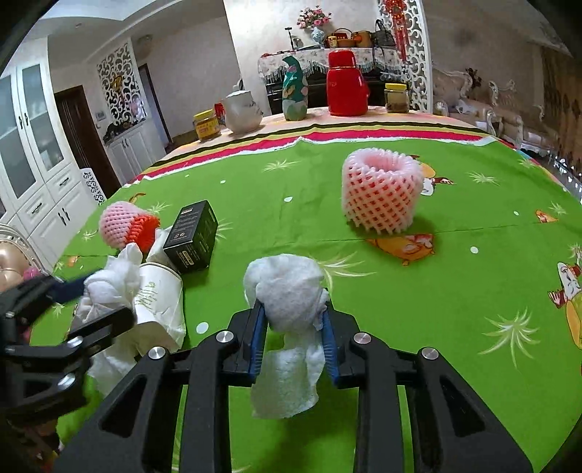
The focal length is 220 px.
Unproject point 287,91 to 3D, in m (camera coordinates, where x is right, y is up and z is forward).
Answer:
(-0.020, 0.496, 0.627)

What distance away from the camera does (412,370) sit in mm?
61

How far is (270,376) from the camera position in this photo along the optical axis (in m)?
0.095

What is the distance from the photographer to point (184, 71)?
8.941ft

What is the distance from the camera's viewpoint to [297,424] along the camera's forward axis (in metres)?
0.107

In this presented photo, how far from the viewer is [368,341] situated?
3.03 inches

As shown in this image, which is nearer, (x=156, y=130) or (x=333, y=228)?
(x=333, y=228)

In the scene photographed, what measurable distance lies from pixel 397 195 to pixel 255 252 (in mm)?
152

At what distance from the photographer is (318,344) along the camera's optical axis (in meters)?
0.109

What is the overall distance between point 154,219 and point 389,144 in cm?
44.3

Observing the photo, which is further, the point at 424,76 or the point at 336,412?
the point at 424,76

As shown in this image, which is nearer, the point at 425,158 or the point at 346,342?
the point at 346,342

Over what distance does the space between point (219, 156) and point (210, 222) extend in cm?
33.4

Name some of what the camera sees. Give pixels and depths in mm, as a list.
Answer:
- counter [291,189]: 322 mm

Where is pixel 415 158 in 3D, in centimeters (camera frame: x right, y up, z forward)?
(21.9, 14.6, 34.0)

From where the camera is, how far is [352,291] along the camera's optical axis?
178 millimetres

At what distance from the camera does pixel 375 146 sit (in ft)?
1.319

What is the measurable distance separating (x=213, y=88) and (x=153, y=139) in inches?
54.80
